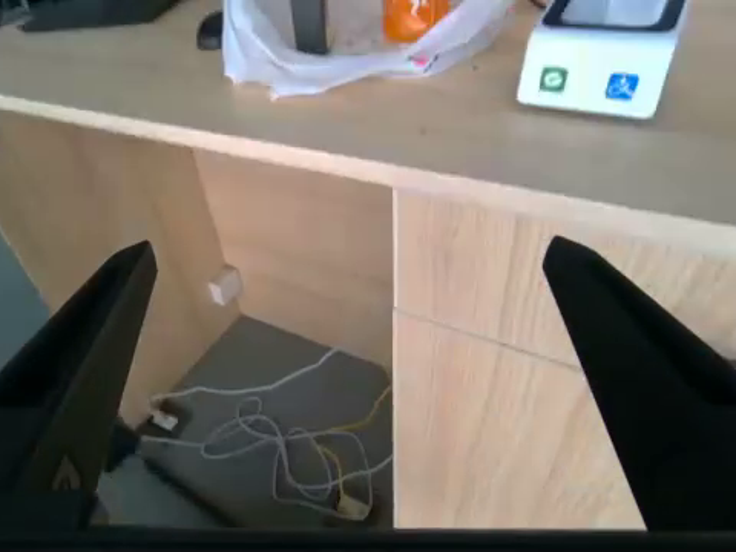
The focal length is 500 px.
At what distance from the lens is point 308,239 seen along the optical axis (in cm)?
121.1

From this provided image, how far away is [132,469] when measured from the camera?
1.261 m

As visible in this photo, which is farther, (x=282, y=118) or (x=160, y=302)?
(x=160, y=302)

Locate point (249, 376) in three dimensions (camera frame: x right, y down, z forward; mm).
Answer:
(-343, 289, 1419)

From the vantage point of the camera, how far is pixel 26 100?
0.535 m

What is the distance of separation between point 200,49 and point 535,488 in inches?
25.73

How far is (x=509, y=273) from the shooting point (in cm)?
38.5

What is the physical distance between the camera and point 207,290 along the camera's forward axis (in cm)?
138.6

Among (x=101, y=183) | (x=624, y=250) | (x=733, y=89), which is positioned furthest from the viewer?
(x=101, y=183)

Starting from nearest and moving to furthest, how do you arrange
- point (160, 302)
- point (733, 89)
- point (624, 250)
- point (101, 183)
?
point (624, 250), point (733, 89), point (101, 183), point (160, 302)

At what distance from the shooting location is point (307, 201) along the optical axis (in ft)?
3.722

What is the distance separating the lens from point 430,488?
26.51 inches

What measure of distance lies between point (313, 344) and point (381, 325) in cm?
26.5

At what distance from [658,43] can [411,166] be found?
0.589 feet

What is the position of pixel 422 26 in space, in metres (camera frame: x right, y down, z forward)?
(0.052, -0.247, 0.505)

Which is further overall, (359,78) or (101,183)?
(101,183)

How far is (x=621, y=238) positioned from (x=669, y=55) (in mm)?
133

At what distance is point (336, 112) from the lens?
0.451m

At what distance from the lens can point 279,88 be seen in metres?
0.456

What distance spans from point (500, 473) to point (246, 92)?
1.620ft

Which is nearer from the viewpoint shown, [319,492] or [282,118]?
[282,118]

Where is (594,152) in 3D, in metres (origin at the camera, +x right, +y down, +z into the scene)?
(0.161, -0.089, 0.379)

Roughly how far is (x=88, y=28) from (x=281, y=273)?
73.6 centimetres
